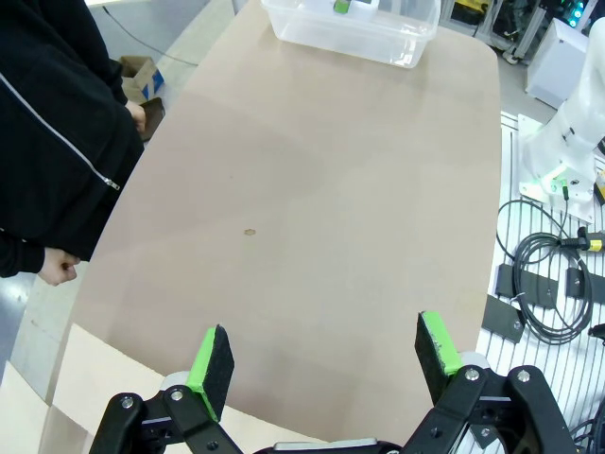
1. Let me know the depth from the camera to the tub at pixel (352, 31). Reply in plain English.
Approximately 0.537 m.
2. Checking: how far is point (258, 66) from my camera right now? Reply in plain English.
Close to 0.605 m.
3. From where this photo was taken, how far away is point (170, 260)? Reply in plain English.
It's roughly 0.481 m from the lens.
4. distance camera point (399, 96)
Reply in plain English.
I'd say 0.565 m.
